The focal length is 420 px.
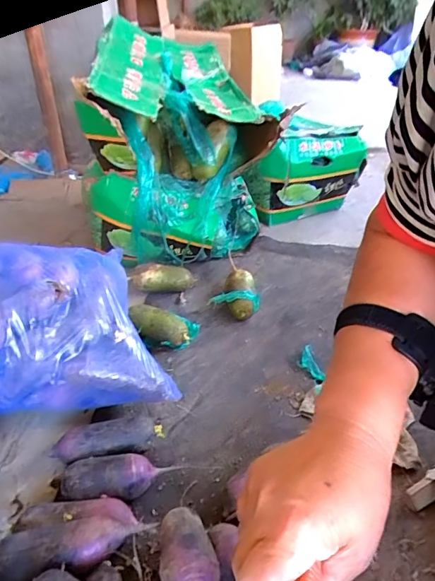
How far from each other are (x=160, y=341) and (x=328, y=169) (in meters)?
0.651

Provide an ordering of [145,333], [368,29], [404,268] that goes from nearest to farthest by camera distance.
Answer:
1. [404,268]
2. [145,333]
3. [368,29]

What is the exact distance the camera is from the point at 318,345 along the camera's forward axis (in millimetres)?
862

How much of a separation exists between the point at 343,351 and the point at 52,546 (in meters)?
0.398

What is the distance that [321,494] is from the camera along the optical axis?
24.9 centimetres

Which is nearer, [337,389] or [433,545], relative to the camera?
[337,389]

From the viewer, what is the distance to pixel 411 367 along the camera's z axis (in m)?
0.311

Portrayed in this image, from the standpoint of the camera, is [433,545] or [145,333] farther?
[145,333]

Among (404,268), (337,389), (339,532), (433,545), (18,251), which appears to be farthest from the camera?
(18,251)

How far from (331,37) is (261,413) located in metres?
2.369

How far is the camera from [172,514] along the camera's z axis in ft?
1.709

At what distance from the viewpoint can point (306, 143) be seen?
106.9cm

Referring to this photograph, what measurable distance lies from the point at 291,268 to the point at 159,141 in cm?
43.7

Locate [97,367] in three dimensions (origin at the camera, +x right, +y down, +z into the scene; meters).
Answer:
(-0.179, 0.116, 0.630)

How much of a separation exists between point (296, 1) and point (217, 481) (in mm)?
2508

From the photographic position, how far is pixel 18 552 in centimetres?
46.9

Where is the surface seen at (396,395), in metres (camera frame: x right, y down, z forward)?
(0.125, 0.073, 0.295)

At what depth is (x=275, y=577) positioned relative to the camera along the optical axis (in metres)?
0.233

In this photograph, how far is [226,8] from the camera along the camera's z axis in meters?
1.956

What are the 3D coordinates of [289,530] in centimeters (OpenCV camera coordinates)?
(4.0, 13.5, 23.8)

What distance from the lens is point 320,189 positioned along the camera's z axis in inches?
45.44

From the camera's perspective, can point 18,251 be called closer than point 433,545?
No

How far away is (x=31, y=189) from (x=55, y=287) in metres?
0.692
